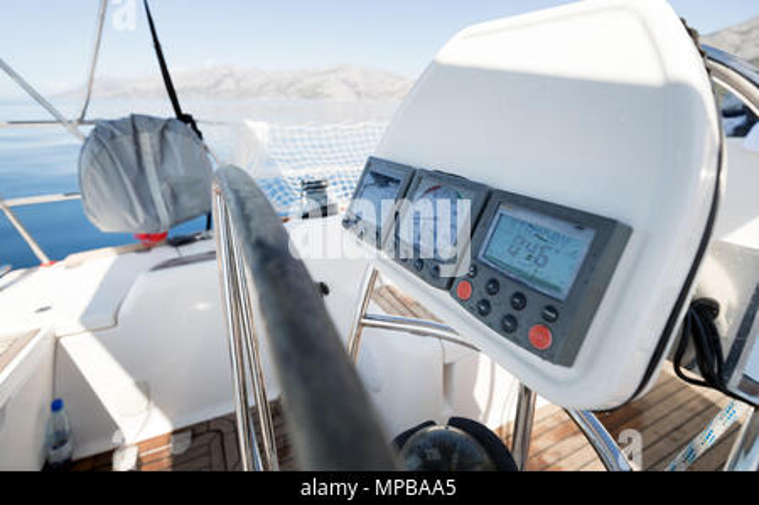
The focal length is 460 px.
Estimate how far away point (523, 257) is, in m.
0.585
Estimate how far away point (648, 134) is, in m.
0.547
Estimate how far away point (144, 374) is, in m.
1.453
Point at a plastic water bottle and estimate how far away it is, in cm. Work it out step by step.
Position in the image: (59, 436)
Opposite edges: (58, 399), (58, 468)
Size in pixels = 468 − 399 = 69 px
Real size ≈ 20.5 cm
Distance = focal length × real size / size in pixels = 460 × 20.5 / 69 = 136.7 cm
